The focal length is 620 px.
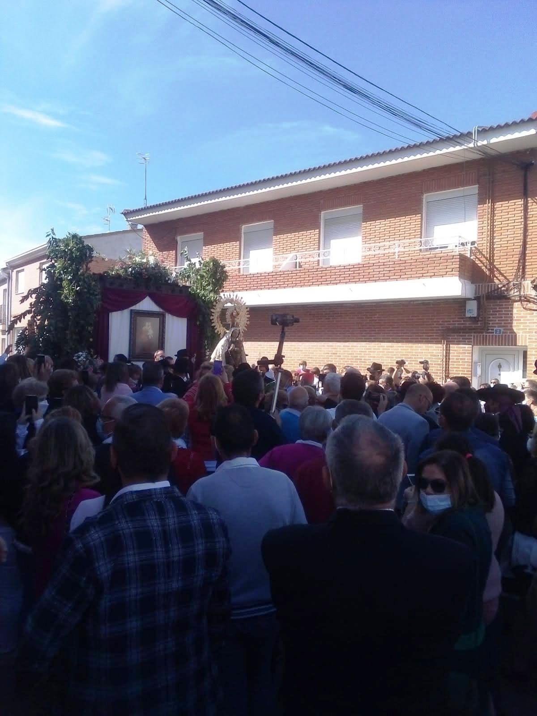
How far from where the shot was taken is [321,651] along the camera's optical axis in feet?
5.65

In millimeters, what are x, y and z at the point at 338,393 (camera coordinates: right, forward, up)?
(739, 6562, -373)

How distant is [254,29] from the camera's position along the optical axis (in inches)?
342

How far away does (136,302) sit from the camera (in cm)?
1173

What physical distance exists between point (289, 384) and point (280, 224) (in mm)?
9676

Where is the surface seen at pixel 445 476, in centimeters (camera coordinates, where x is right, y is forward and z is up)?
(79, 275, -53)

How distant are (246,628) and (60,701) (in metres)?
0.83

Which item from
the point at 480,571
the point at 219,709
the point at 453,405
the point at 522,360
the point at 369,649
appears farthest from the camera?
the point at 522,360

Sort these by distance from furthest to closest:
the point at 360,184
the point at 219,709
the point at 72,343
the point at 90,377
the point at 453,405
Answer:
the point at 360,184
the point at 72,343
the point at 90,377
the point at 453,405
the point at 219,709

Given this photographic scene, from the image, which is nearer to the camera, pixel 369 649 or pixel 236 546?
pixel 369 649

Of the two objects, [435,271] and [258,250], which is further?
[258,250]

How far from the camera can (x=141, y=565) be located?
195cm

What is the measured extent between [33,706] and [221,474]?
1354 millimetres

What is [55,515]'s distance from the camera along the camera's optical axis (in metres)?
2.68

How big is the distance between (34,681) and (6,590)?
1.20 m

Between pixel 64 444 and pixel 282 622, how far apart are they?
141 cm

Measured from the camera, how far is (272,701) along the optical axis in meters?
2.71

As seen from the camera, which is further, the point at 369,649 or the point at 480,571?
the point at 480,571

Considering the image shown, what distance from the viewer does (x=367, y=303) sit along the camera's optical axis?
15383 millimetres

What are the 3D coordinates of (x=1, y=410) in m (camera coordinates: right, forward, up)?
(-2.15, 4.98, -0.42)

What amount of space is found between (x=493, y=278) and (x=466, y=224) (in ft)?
4.93

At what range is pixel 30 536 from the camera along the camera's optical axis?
2711mm

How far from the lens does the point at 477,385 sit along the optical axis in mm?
14094
